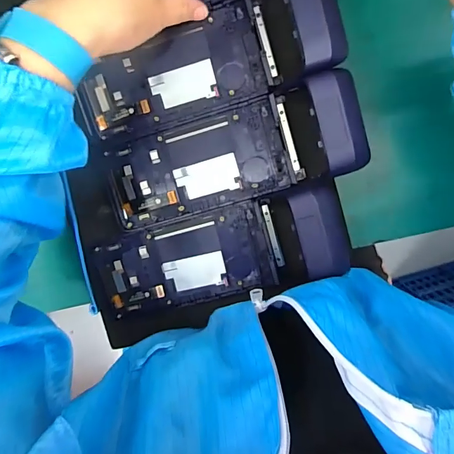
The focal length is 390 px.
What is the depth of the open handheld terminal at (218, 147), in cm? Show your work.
Endpoints: (109, 186), (360, 115)
Real span ≈ 21.8 cm
Span in pixels = sqrt((360 - 109)^2 + (186 - 115)^2) = 261 px
Distance from the camera = focal length * real span / span in pixels = 390 * 21.8 / 261 = 32.6 cm
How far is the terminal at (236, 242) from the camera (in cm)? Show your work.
Endpoints: (96, 274), (345, 222)
Real span ≈ 22.3 cm
Span in pixels = sqrt((345 - 96)^2 + (274 - 222)^2) = 254 px
Distance from the camera = focal length * real span / span in pixels = 390 * 22.3 / 254 = 34.2 cm
